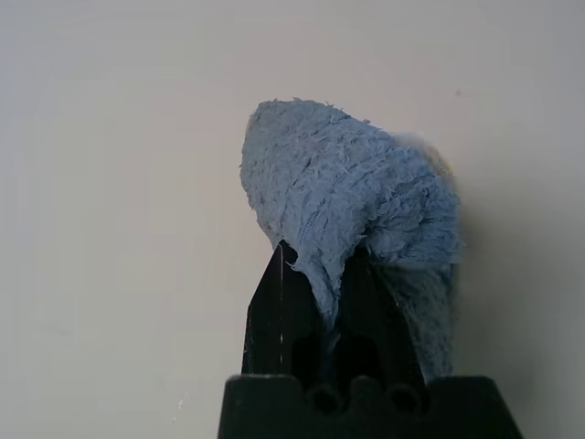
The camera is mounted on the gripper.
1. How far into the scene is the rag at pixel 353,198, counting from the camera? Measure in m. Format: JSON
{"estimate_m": 0.095}
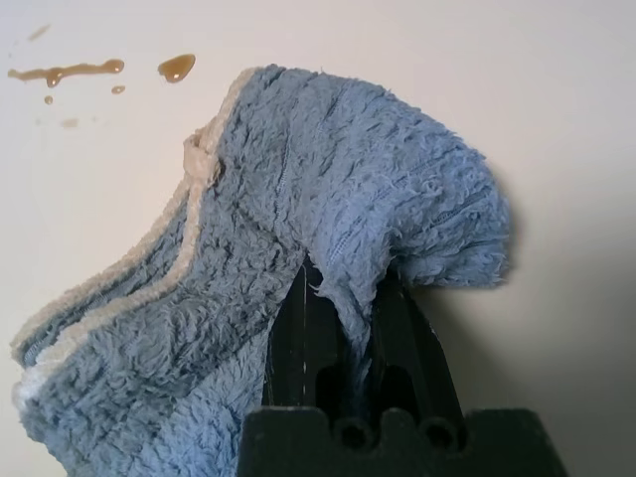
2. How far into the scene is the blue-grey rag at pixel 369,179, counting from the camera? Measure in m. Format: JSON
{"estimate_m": 0.099}
